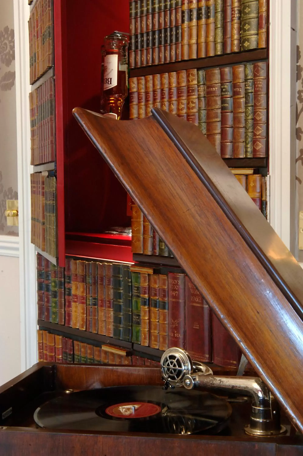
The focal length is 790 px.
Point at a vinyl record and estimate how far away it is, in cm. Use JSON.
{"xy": [136, 411], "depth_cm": 115.0}
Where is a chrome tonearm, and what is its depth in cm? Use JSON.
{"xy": [224, 384], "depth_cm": 107.9}
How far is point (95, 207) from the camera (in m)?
2.18
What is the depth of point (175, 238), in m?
1.00
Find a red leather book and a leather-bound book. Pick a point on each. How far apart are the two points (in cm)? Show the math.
Red leather book: pixel (197, 324), depth ≈ 168.4 cm
Leather-bound book: pixel (259, 109), depth ≈ 160.3 cm
Offset across the image ≈ 46.3 cm
Depth offset = 168.4 - 160.3 = 8.1 cm
Straight-line distance = √(offset across the image² + depth offset²) = √(46.3² + 8.1²) = 47.0 cm
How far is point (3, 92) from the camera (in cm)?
229.4
